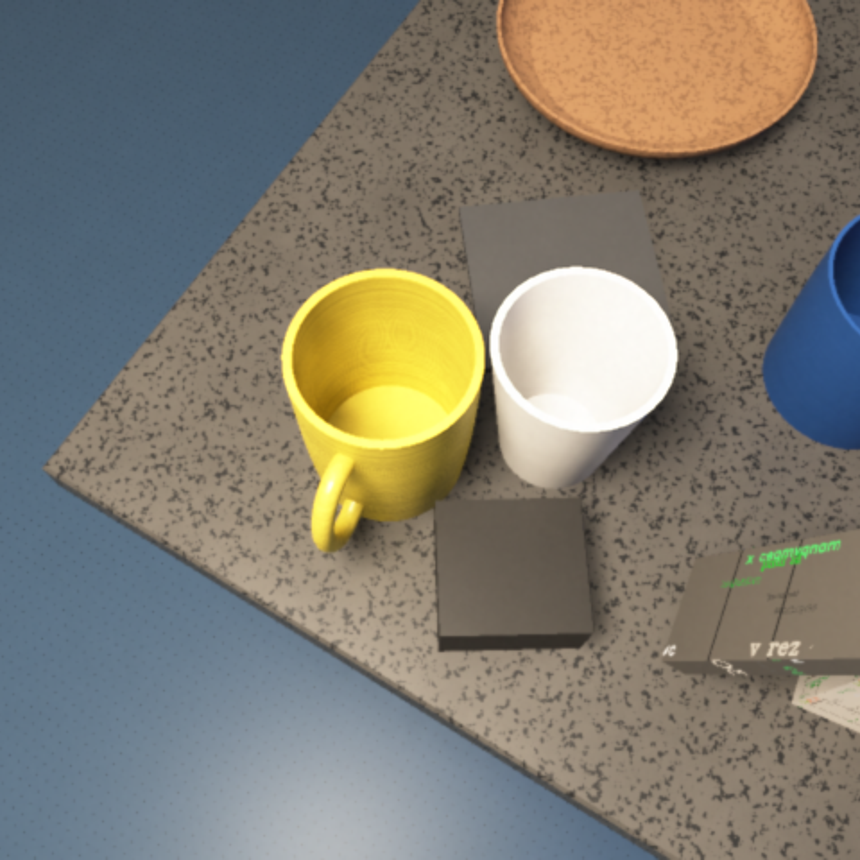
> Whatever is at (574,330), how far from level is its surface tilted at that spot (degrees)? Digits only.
83
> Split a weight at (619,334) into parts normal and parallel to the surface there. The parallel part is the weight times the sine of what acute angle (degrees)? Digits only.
83
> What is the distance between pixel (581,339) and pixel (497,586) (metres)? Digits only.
0.13
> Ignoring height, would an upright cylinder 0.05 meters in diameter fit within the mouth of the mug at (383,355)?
Yes.
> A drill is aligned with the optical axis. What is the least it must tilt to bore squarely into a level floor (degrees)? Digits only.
23
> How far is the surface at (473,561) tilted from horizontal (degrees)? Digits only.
0
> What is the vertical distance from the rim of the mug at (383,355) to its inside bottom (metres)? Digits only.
0.10
